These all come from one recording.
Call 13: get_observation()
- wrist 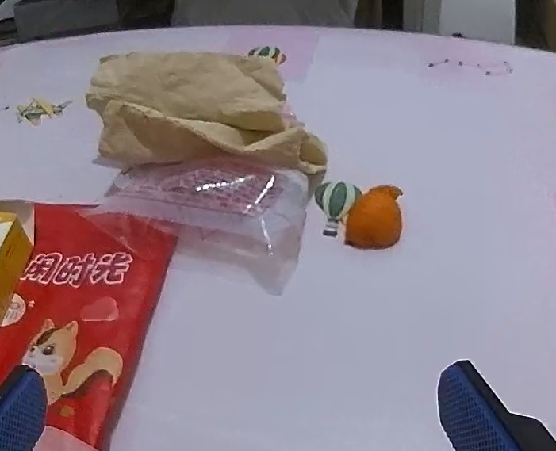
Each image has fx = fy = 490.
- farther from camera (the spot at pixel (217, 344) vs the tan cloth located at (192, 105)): the tan cloth located at (192, 105)
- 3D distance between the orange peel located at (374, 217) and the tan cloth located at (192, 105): 13 centimetres
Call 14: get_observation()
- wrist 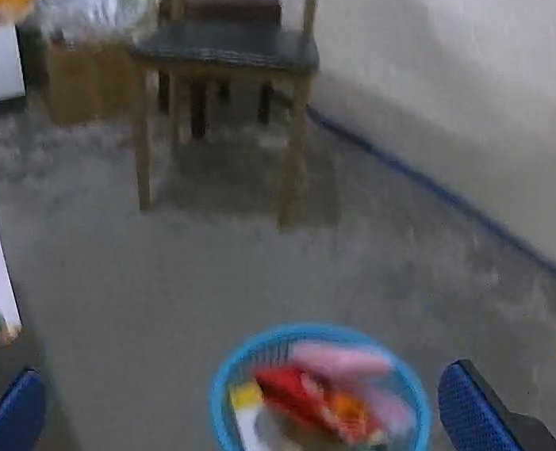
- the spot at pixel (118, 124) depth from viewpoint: 155 centimetres
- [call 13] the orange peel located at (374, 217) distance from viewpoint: 27 centimetres
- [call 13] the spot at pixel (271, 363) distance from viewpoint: 22 centimetres
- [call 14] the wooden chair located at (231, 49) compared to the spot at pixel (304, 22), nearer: the wooden chair located at (231, 49)
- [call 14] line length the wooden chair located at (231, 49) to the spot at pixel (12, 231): 64 centimetres
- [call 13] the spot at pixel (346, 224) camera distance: 29 centimetres
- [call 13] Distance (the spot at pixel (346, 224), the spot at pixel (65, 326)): 17 centimetres
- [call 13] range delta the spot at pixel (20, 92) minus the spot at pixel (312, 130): 11 centimetres
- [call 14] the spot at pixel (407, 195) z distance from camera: 135 centimetres
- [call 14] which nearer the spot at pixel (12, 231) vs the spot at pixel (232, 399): the spot at pixel (232, 399)
